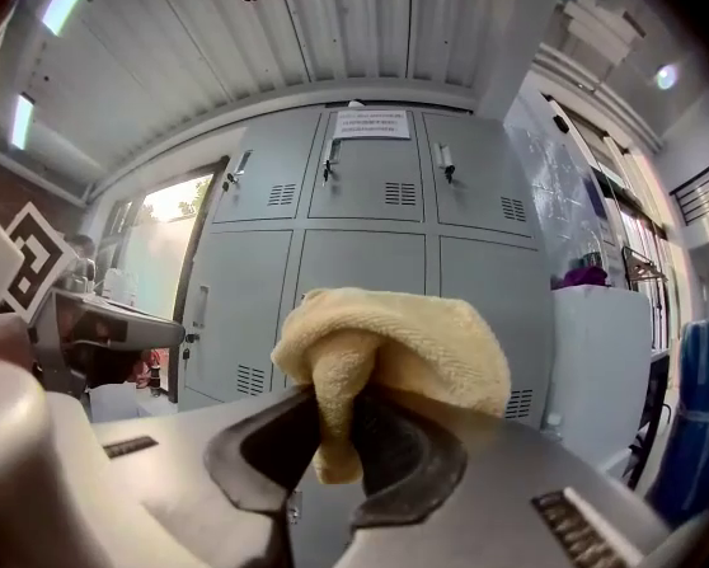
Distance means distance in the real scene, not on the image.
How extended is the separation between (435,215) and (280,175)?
404mm

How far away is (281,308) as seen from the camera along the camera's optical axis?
37.6 centimetres

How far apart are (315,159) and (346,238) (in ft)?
0.85

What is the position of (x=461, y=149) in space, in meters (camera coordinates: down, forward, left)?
(-0.371, 0.434, -0.302)

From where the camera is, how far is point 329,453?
92 millimetres

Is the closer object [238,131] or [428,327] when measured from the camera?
[428,327]

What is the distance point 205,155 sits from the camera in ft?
4.47

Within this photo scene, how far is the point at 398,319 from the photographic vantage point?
8.7 cm

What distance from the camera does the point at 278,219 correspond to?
1.387 feet

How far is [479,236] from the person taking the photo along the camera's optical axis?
1.234 feet

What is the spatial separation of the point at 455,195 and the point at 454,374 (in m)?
0.45

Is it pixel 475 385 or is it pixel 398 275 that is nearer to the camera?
pixel 475 385

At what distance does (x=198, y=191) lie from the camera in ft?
4.62

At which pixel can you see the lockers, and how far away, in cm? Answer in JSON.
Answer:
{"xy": [356, 272], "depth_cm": 38.0}

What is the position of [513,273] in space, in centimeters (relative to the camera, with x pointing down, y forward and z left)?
(-2.2, 35.3, -34.6)

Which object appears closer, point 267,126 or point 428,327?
point 428,327

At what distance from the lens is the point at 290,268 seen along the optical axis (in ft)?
1.29

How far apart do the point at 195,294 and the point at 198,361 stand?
0.17 meters
